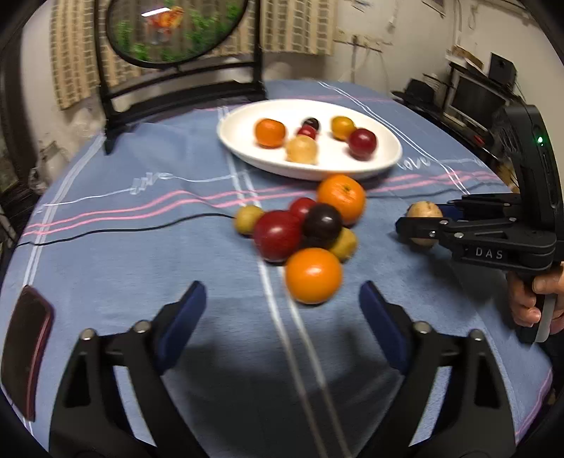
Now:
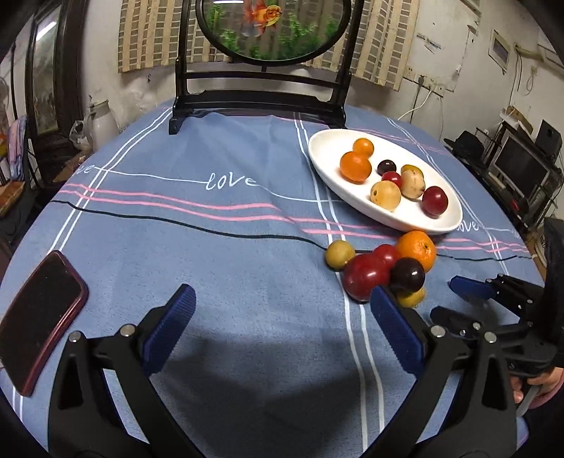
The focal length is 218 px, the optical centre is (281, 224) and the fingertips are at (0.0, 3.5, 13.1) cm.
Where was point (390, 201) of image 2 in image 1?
[305, 154]
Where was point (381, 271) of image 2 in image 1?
[291, 225]
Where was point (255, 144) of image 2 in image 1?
[175, 141]
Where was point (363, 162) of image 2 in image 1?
[277, 126]
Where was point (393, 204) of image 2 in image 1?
[309, 156]
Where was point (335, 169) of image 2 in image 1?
[252, 141]
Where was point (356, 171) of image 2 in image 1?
[270, 136]
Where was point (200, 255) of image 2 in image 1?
[128, 253]
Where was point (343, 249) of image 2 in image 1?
[248, 213]
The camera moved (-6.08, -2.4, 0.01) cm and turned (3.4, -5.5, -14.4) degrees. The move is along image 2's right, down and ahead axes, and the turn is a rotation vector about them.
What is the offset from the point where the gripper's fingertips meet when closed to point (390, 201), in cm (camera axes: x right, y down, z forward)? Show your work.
In image 1: (305, 154)
Lens distortion: too large to triangulate
Estimated depth ≈ 22.2 cm
Right of the camera ≈ 12.2 cm
Down from the camera ≈ -2.5 cm
From the fingertips = (right, down, depth) − fingertips = (12.2, -2.5, 22.2) − (0.0, 3.5, 13.1) = (12.2, -6.0, 9.1) cm
Between the fingers? no
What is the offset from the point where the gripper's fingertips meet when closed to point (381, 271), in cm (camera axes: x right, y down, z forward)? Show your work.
In image 1: (291, 225)
Lens distortion: too large to triangulate
Estimated depth ≈ 15.0 cm
Right of the camera ≈ 7.6 cm
Down from the camera ≈ 3.6 cm
From the fingertips = (right, down, depth) − fingertips = (7.6, 3.6, 15.0) − (0.0, 3.5, 13.1) = (7.6, 0.1, 1.9) cm
Between the fingers? no
